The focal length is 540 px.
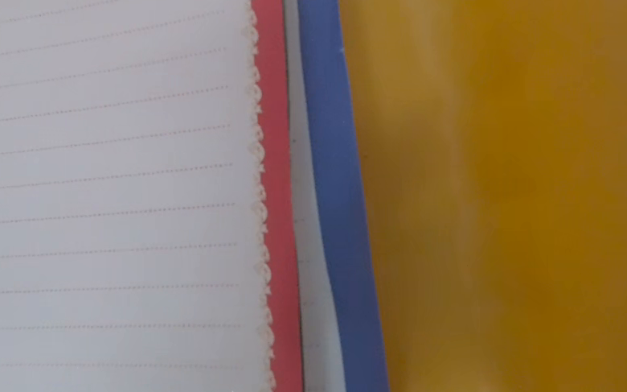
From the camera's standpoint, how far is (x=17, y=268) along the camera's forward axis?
138 mm

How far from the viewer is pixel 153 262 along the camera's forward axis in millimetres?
135

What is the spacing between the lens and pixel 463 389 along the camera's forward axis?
13.0cm

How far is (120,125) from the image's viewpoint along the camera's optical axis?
0.137 meters

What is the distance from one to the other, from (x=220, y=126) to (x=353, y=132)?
0.108 feet

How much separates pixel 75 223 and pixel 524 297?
0.359 ft

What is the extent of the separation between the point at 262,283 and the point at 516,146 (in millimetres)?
64

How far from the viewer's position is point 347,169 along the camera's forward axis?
130 mm

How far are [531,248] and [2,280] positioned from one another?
13.1 cm

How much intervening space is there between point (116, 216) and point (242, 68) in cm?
4.8

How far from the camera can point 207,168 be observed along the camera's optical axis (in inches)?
5.26

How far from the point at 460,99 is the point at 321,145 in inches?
1.33

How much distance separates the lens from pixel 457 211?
5.18 inches

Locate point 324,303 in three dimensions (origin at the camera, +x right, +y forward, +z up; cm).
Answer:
(0.2, 13.0, -2.3)

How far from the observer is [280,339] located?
130mm

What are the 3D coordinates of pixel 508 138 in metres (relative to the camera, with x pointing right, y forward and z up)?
(0.042, 0.124, 0.012)

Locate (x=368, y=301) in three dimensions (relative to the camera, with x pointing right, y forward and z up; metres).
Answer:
(0.012, 0.129, -0.022)

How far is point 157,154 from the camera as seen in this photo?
135 millimetres
